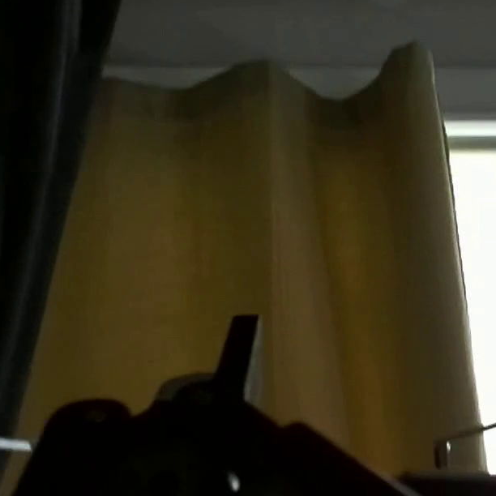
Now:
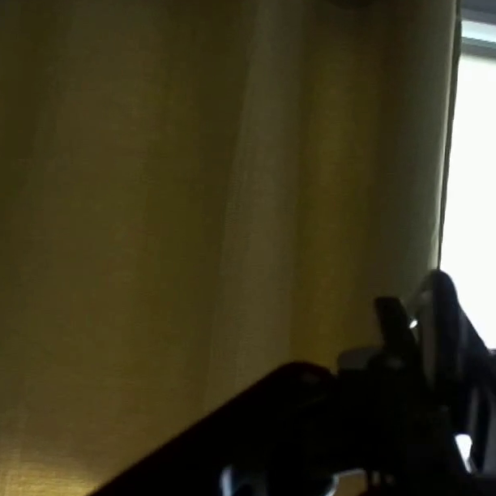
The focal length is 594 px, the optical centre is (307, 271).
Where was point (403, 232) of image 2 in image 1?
[435, 318]
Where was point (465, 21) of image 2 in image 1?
[448, 122]
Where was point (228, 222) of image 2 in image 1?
[273, 335]
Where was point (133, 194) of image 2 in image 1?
[182, 324]
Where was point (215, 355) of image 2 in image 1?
hidden
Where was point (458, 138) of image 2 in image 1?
[460, 222]
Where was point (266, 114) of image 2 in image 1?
[291, 233]
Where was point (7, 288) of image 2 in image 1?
hidden
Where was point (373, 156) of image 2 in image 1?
[392, 254]
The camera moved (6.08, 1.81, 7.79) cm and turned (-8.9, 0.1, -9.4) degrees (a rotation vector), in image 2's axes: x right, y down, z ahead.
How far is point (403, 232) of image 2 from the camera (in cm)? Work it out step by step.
In image 1: (435, 318)
Lens distortion: small
Corrected for the turn = (435, 318) rotated by (8.9, -0.1, 9.4) degrees = (432, 246)
Shift in x = 432 - 403 = 29 px
Pixels from centre = 432 - 307 = 125 px
Depth = (focal length * move right - pixels from centre * move ahead) / shift = (594 * 6.08 - 125 * 7.79) / 29 = (3611.52 - 973.75) / 29 = 2637.77 / 29 = 91.0 cm
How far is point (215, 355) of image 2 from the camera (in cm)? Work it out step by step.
In image 1: hidden, so can't triangulate
Depth by eye ~ 88.4 cm
